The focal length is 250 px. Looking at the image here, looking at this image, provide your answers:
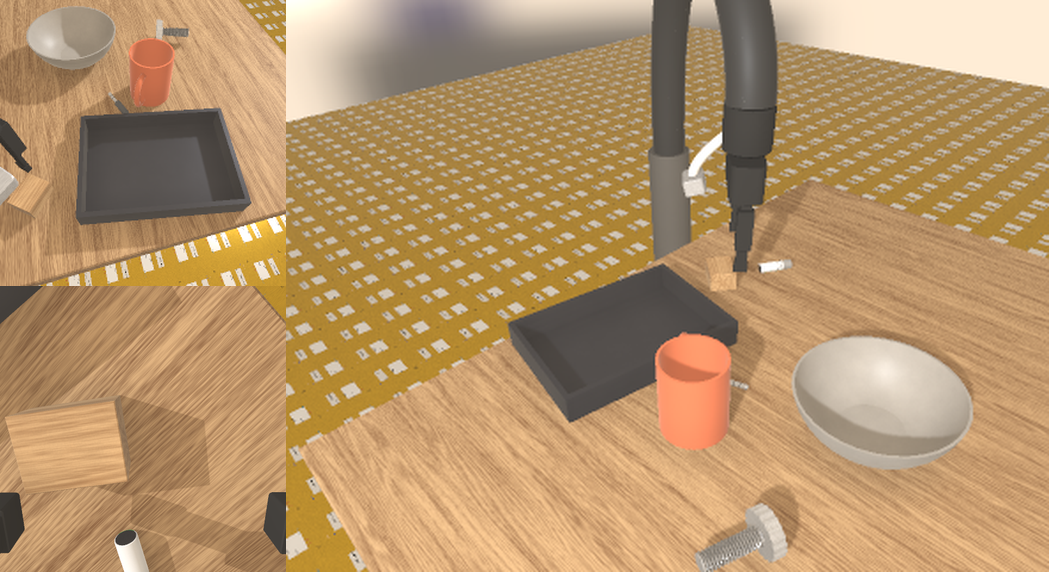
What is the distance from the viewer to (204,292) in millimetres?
122

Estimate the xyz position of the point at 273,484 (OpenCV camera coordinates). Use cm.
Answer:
(7.6, 3.2, 14.6)

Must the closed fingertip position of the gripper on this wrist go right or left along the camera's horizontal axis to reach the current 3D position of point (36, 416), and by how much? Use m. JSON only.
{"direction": "left", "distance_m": 0.047}

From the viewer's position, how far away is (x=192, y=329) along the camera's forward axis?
12.6 cm

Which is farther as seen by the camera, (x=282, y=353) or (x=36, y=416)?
(x=282, y=353)

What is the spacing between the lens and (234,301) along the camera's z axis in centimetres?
12.3

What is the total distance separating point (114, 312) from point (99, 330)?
12 millimetres

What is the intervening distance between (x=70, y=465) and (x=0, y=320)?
0.269ft

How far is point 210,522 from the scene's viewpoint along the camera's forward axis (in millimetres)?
151

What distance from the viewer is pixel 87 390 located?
132 millimetres

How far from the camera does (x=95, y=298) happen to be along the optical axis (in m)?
0.122

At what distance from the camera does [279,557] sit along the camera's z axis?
6.17 inches

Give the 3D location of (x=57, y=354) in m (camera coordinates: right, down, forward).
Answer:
(-0.045, -0.039, 0.128)

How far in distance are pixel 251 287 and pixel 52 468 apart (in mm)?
130

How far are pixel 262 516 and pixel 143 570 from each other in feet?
0.255

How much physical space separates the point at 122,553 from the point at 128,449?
0.059 metres

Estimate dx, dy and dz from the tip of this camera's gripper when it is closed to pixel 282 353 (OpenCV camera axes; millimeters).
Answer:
(72, -76, 18)

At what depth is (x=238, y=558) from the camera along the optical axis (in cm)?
15.7

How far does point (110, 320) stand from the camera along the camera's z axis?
4.91 inches

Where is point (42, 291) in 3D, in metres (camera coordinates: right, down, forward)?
(-0.050, -0.069, 0.121)

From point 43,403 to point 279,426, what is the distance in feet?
0.430
